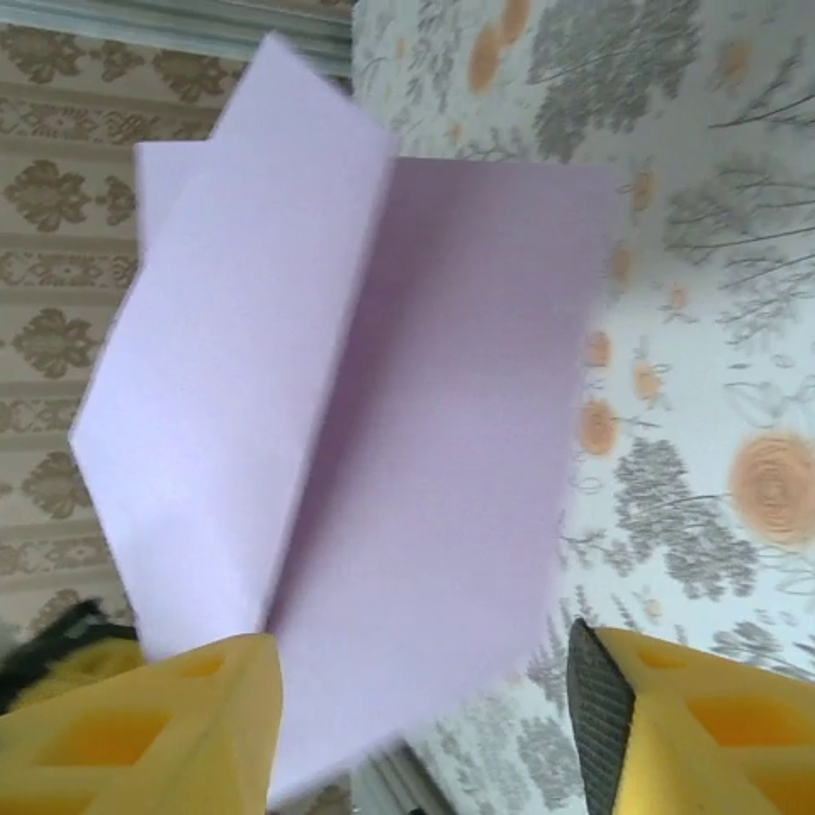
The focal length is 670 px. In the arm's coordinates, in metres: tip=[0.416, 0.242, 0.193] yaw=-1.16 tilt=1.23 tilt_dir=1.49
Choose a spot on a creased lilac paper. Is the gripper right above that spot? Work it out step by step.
Creased lilac paper: pixel (365, 425)
Where the gripper would land: right of the picture
Offset right in the picture ≈ -0.047 m
Offset up in the picture ≈ 0.033 m
Picture right, in the arm's axes = (cos(yaw), sin(yaw)) = (cos(-1.16), sin(-1.16)) = (0.399, -0.917)
Picture up, in the arm's axes = (-sin(yaw), cos(yaw)) = (0.917, 0.399)
Move = offset right * picture right + offset up * picture up = -0.047 * (0.399, -0.917) + 0.033 * (0.917, 0.399) = (0.012, 0.056) m
New position = tip + move = (0.416, 0.242) + (0.012, 0.056) = (0.428, 0.298) m
Distance to move = sqrt(0.012^2 + 0.056^2) = 0.057 m
Lined up (within 0.02 m)? 0.057 >= 0.02, so no
